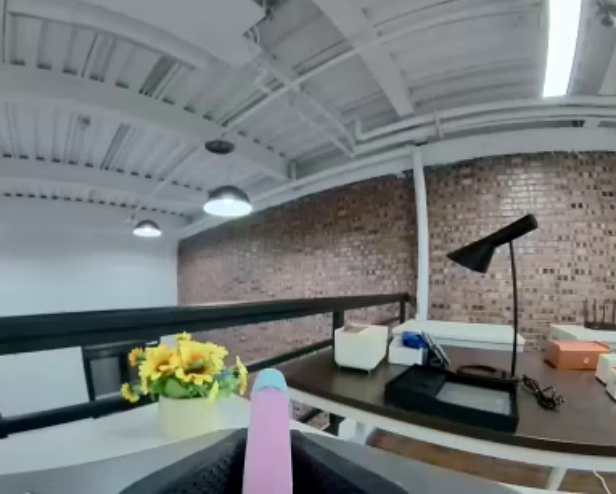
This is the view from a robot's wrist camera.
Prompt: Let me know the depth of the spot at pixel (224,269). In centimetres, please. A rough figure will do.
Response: 438 cm

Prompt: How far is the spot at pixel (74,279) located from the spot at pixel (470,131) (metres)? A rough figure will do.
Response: 6.64 m

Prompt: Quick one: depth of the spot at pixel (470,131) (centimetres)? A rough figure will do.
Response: 243 cm

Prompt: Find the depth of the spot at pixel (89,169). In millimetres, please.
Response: 2956 mm

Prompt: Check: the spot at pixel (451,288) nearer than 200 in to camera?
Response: yes

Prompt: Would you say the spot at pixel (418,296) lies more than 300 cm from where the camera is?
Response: no

